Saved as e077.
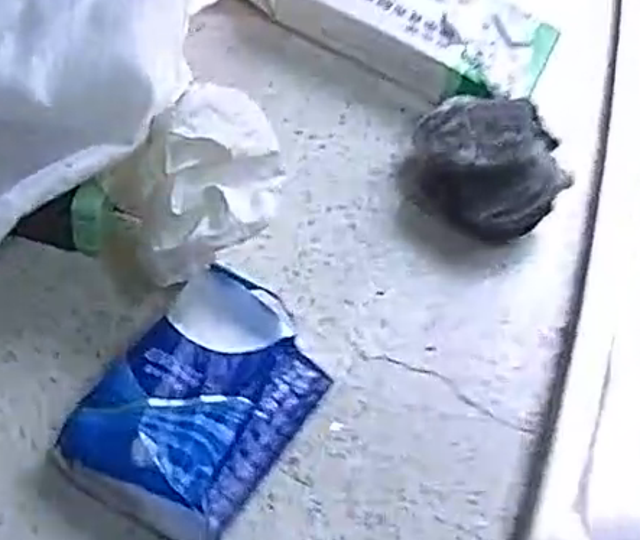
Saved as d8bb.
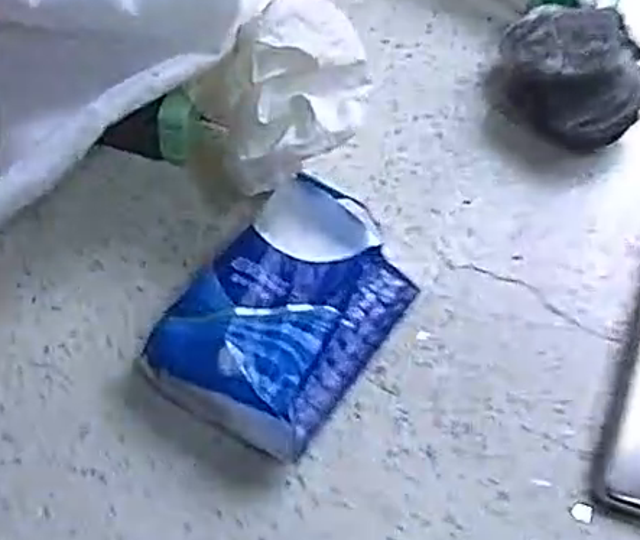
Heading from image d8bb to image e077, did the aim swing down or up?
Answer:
up
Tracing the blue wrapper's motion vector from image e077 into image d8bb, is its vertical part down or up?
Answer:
up
